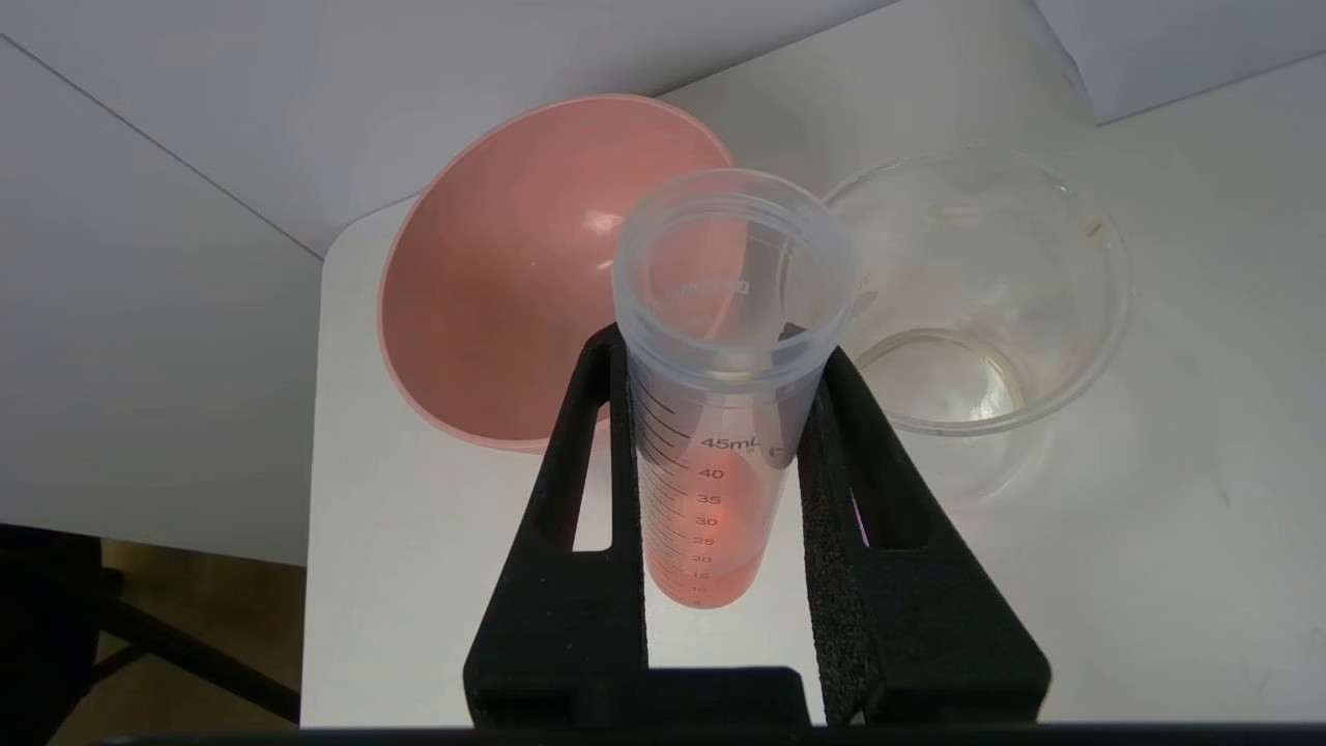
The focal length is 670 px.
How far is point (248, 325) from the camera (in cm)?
44.7
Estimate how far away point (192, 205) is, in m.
0.35
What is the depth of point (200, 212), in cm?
36.0
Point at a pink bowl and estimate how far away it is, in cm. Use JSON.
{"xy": [497, 289], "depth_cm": 30.9}
